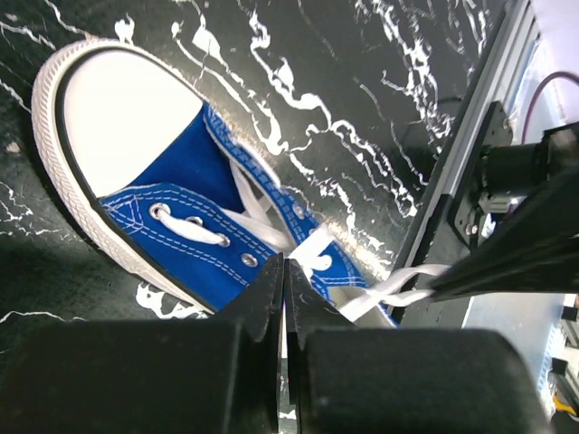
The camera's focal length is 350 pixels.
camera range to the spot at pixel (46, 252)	170 millimetres
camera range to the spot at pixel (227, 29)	226 millimetres
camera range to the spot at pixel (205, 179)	176 millimetres
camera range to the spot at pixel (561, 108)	652 millimetres
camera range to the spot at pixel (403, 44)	343 millimetres
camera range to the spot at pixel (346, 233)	303 millimetres
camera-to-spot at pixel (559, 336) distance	698 millimetres
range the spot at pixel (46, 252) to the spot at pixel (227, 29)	169 millimetres
